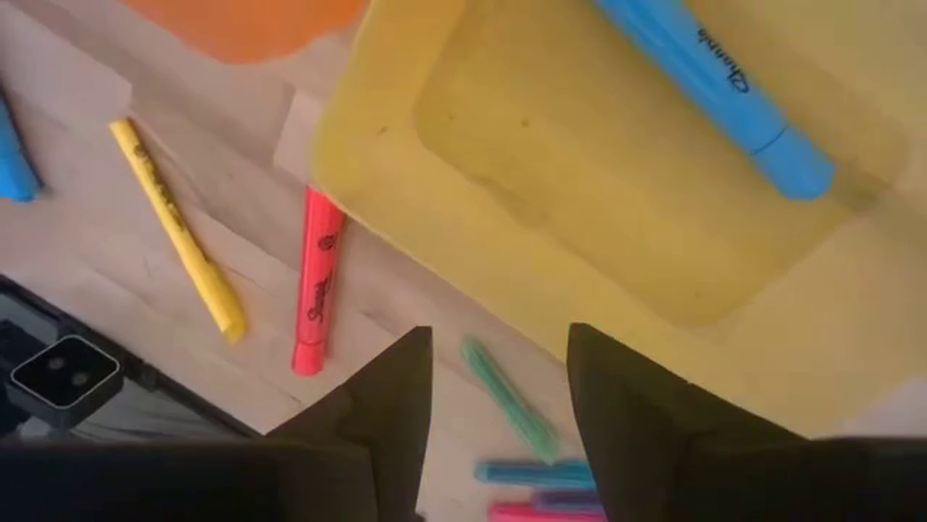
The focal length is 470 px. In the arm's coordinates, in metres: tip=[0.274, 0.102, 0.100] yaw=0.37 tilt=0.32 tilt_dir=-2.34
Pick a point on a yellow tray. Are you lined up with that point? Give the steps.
Yellow tray: at (433, 189)
Spot straight below the gripper: (559, 190)
Gap right in the image ~ -0.058 m
Gap up in the image ~ -0.005 m
Image right, in the arm's axes = (cos(yaw), sin(yaw)) = (cos(0.37), sin(0.37)) = (0.932, 0.362)
Image up, in the arm's axes = (-sin(yaw), cos(yaw)) = (-0.362, 0.932)
Move = gap right * image right + gap up * image up = -0.058 * (0.932, 0.362) + (-0.005) * (-0.362, 0.932) = (-0.052, -0.026) m
Goal = tip + move = (0.274, 0.102) + (-0.052, -0.026) = (0.222, 0.076) m
Distance to move = sqrt((-0.052)**2 + (-0.026)**2) = 0.058 m
Lined up (within 0.02 m)? 0.058 >= 0.02, so no
